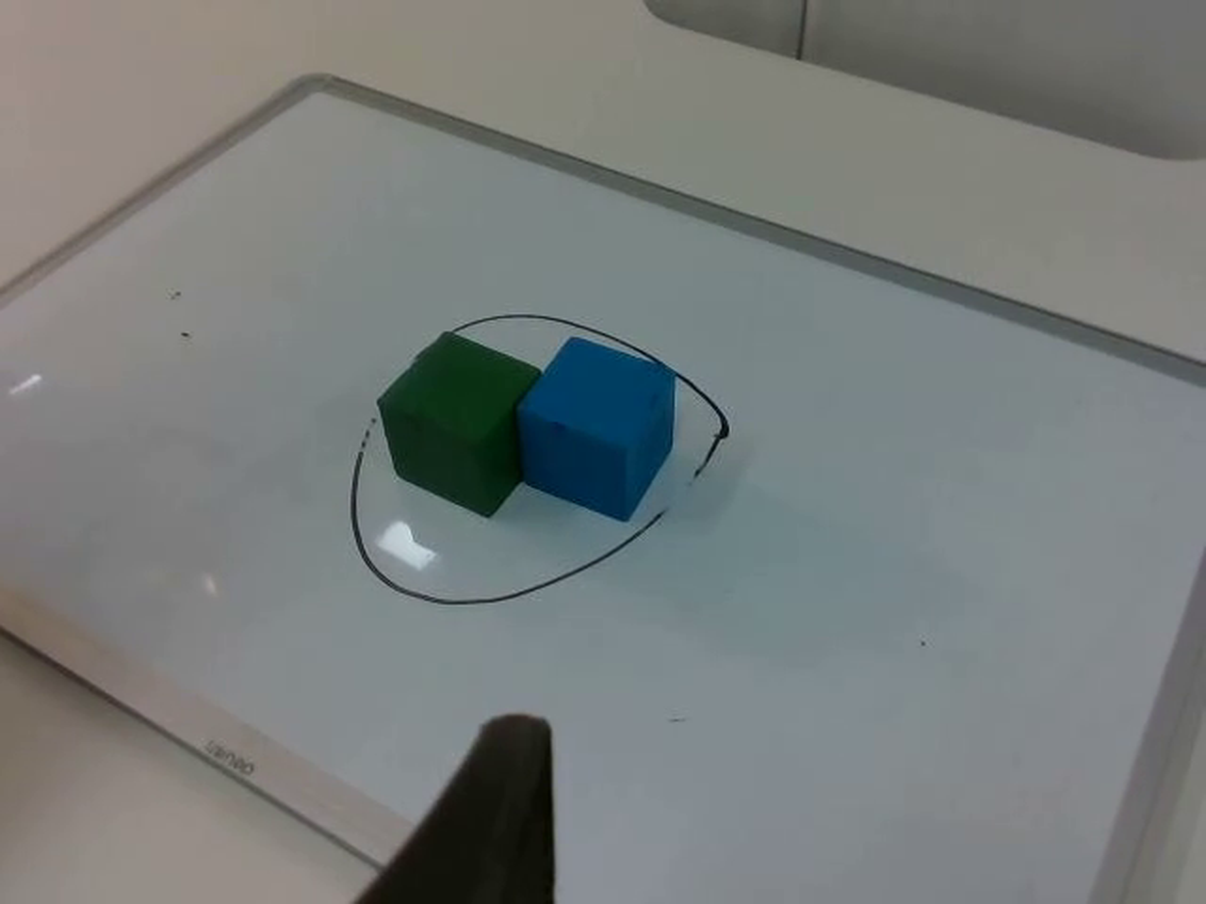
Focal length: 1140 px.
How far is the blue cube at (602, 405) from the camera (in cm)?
48.0
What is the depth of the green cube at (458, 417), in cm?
48.5
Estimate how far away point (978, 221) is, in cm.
64.0
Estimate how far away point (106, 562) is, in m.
0.48
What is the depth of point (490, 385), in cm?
47.0
